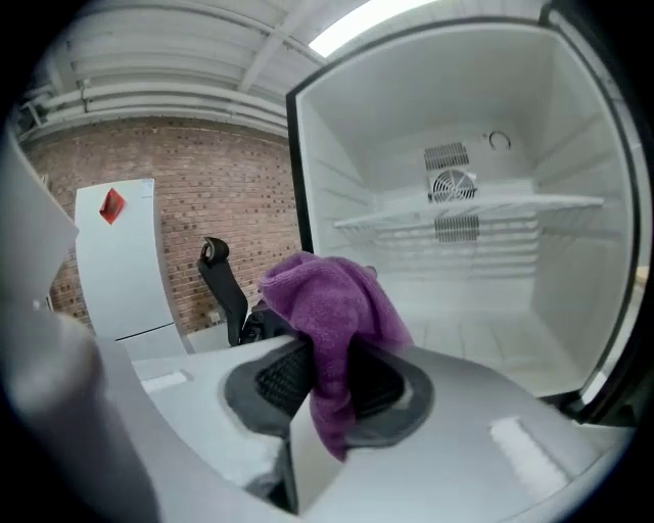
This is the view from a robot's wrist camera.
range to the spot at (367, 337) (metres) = 0.09
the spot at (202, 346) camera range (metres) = 1.09
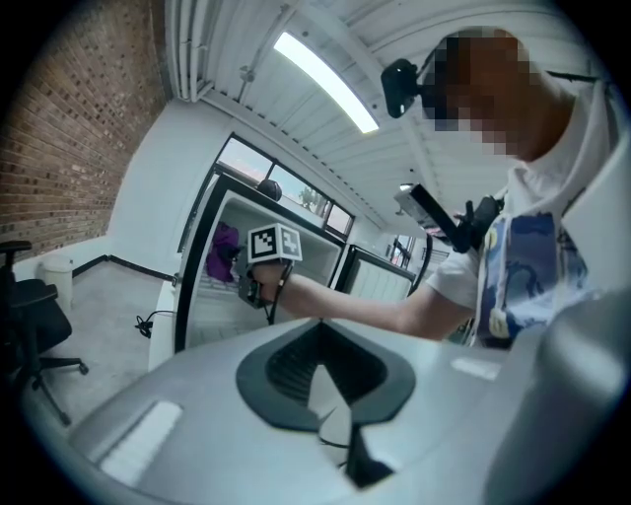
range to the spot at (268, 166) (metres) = 2.41
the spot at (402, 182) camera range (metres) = 2.25
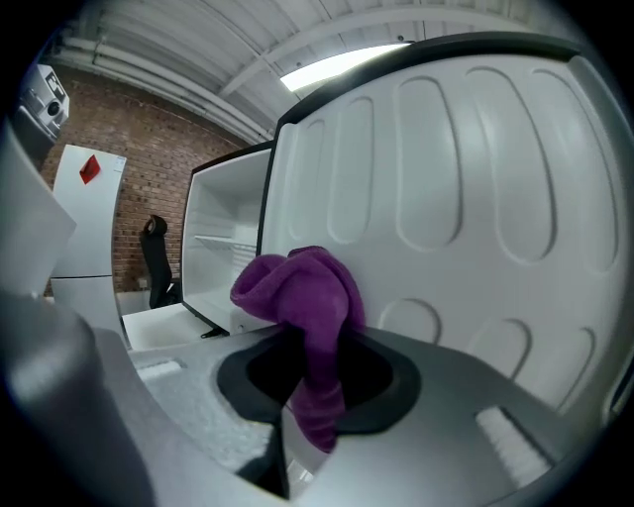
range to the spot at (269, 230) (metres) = 0.17
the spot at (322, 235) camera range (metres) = 0.13
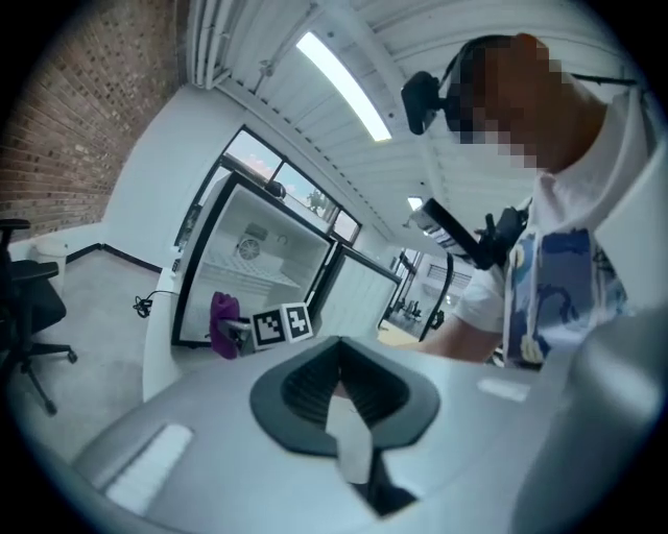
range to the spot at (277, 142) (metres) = 2.11
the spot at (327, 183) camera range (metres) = 2.92
